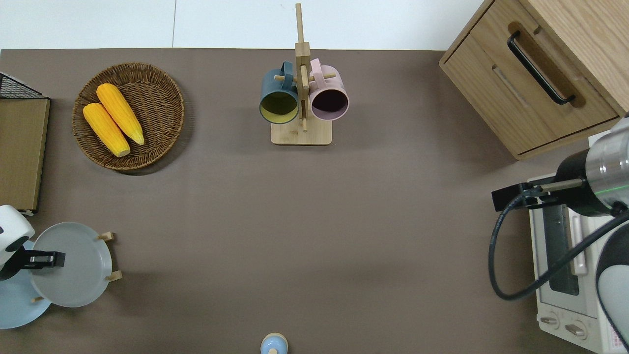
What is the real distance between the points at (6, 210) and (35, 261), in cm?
12.2
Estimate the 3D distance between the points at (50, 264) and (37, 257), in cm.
2.6
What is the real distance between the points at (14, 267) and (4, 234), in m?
0.083
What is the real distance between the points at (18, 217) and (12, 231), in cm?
2.3
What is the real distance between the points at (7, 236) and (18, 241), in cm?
1.6
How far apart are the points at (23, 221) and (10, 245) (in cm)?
3.9
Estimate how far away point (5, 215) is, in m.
0.537
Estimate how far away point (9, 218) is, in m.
0.537
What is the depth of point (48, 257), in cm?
61.9
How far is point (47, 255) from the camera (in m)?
0.621
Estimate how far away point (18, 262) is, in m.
0.577
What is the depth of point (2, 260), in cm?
52.7
